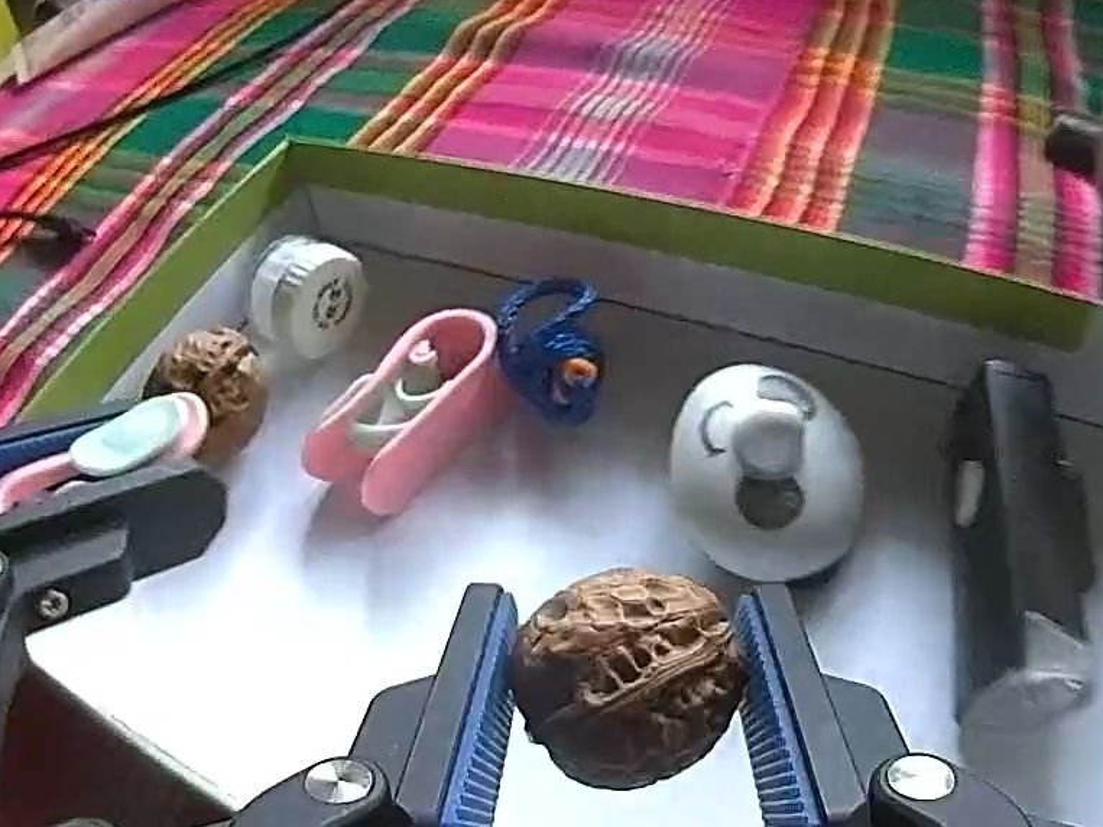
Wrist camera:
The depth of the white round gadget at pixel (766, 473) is 15.9 cm.
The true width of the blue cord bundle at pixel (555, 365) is 2.2 cm.
